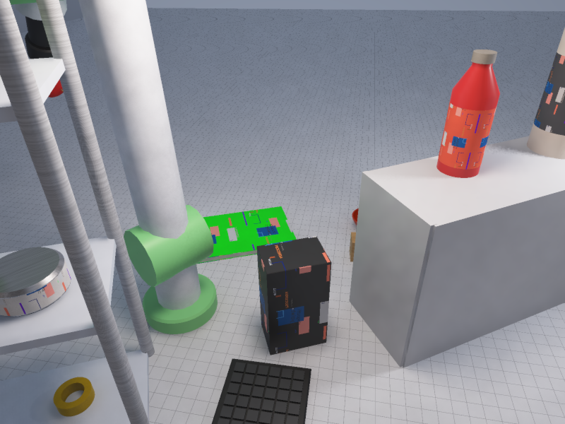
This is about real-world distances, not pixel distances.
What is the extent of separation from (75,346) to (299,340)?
0.39m

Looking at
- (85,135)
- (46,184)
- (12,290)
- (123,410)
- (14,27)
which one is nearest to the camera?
(14,27)

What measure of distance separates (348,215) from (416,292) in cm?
48.3

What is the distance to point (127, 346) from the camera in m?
0.72

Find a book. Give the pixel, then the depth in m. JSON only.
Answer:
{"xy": [246, 232], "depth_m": 0.977}

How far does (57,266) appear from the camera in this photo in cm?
46.3

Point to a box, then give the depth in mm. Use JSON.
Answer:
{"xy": [294, 293], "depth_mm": 634}

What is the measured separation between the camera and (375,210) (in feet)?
2.09

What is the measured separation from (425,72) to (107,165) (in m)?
1.71

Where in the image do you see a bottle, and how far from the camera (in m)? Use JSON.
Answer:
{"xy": [470, 118], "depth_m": 0.580}

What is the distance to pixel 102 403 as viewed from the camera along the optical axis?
0.61 metres

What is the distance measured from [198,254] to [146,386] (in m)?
0.22

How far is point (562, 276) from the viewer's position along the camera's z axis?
73.0 cm

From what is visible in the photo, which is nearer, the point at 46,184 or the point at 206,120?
the point at 46,184

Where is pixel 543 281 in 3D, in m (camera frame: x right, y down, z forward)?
(0.448, 0.120, 0.711)

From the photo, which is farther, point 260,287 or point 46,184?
point 260,287

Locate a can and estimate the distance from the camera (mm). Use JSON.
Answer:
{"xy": [32, 280], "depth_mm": 442}

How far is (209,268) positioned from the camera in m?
0.89

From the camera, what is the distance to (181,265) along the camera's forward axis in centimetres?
68.2

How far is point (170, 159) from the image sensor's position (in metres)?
0.61

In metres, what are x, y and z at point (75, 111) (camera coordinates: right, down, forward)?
(-0.234, -0.113, 0.467)
